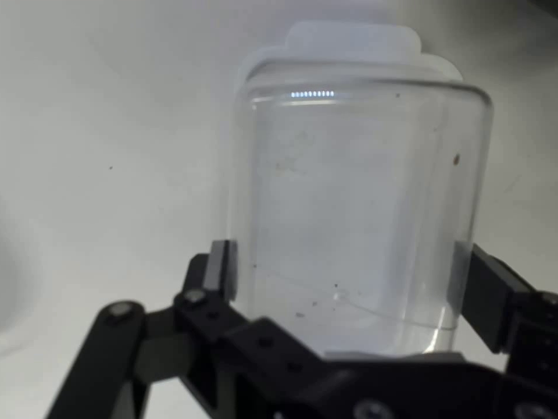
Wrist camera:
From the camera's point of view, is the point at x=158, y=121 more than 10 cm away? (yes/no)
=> yes
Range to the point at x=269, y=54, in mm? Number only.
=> 203
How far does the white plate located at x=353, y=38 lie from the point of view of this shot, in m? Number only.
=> 0.194
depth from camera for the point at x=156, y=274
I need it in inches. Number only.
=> 9.5
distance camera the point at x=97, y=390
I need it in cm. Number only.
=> 8.3
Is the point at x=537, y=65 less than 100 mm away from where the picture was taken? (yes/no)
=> no
